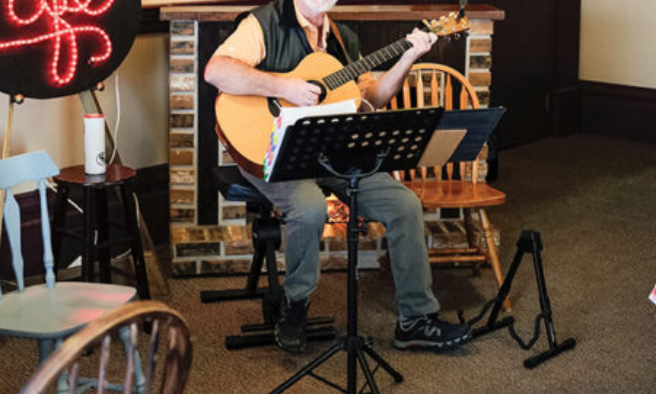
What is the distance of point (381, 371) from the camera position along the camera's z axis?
345cm

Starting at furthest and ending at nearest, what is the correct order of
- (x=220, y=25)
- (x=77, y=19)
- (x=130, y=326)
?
(x=220, y=25)
(x=77, y=19)
(x=130, y=326)

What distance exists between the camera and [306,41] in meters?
3.63

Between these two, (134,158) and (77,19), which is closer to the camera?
(77,19)

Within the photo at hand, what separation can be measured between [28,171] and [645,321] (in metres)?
2.12

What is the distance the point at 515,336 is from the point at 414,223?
497mm

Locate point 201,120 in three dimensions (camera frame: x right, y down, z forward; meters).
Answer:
(-0.48, -0.29, 4.32)

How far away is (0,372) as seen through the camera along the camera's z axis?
3402 mm

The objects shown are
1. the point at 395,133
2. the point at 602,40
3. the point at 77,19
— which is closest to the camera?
the point at 395,133

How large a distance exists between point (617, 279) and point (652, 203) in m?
1.13

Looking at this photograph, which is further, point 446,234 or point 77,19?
point 446,234

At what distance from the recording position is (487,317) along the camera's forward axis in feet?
12.8

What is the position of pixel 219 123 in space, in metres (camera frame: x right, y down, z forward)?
(-0.34, -0.23, 3.54)

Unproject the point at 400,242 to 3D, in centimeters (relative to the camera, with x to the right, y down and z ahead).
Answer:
(23, 14, 355)

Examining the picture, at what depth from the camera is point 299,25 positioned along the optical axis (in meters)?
3.62

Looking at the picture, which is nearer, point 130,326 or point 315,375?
point 130,326

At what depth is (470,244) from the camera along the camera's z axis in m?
4.39

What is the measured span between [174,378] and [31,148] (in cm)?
268

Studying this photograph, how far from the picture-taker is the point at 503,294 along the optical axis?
3606 mm

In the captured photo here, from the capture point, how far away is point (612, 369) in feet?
11.3

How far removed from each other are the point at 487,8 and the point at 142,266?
1.73 metres

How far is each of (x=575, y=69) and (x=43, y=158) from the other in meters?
4.51

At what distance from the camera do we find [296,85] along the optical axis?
11.3 ft
